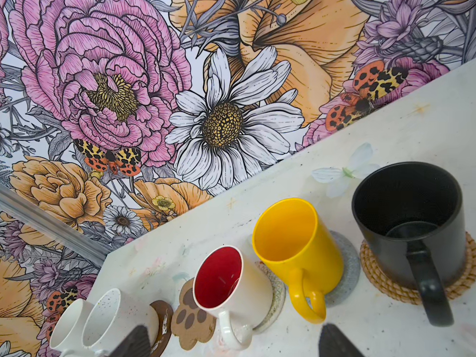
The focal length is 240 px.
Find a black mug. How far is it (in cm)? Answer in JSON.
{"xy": [406, 205], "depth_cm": 25.8}
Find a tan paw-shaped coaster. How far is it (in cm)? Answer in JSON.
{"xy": [192, 324], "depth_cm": 40.3}
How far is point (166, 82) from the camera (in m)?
0.463
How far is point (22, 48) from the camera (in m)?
0.443
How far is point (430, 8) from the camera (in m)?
0.369
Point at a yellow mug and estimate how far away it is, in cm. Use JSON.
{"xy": [301, 262], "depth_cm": 24.5}
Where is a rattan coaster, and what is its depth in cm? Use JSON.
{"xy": [399, 293], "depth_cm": 25.6}
